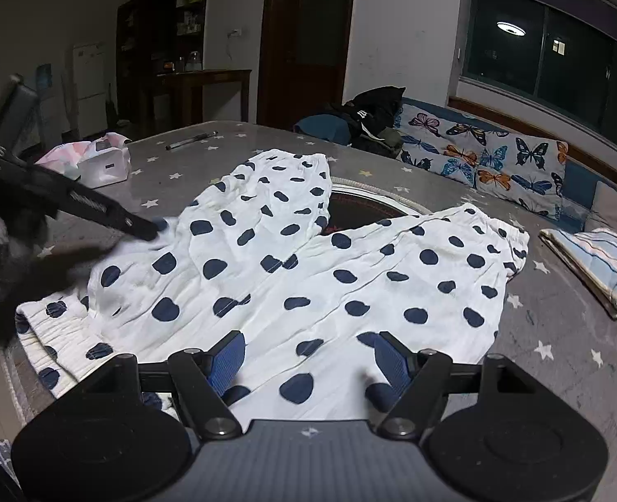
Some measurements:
How far does the camera sit from point (x=230, y=98) (centimetres)? Just the number.
273.0
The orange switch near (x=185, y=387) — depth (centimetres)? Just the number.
Orange switch not found.
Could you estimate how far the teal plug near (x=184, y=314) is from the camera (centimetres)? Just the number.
No teal plug in view.
